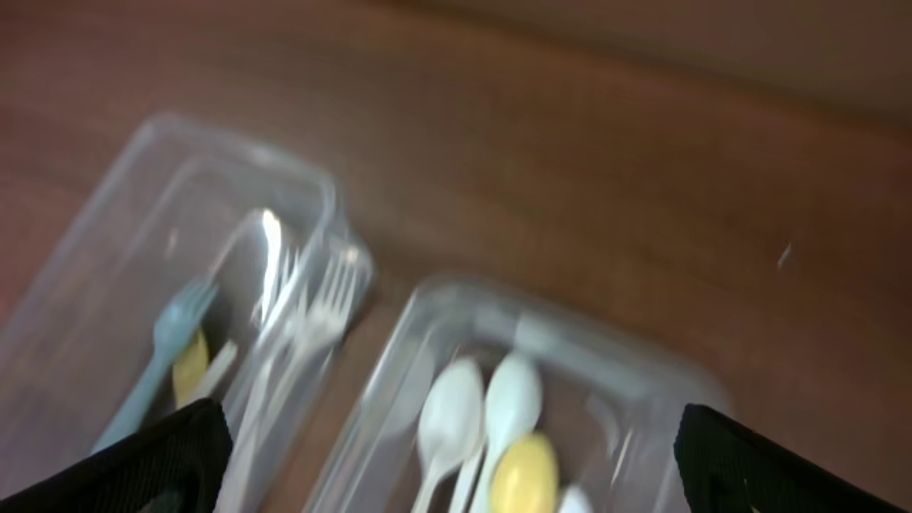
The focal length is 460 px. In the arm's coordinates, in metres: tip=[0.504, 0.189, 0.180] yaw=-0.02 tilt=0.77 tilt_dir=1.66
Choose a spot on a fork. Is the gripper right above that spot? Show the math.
Fork: at (185, 311)
Spot straight below the gripper: (484, 421)
Error right in the image ≈ -0.192 m
Error up in the image ≈ 0.064 m
Image right, in the arm's axes = (cos(yaw), sin(yaw)) = (cos(-0.02), sin(-0.02)) = (1.000, -0.020)
Image up, in the arm's axes = (-sin(yaw), cos(yaw)) = (0.020, 1.000)
Move = error right · image right + error up · image up = -0.192 · (1.000, -0.020) + 0.064 · (0.020, 1.000) = (-0.191, 0.068) m
New position = tip + move = (0.504, 0.189) + (-0.191, 0.068) = (0.313, 0.257) m
Distance to move = √((-0.191)² + 0.068²) = 0.203 m
Lined up (within 0.02 m)? 0.203 ≥ 0.02, so no
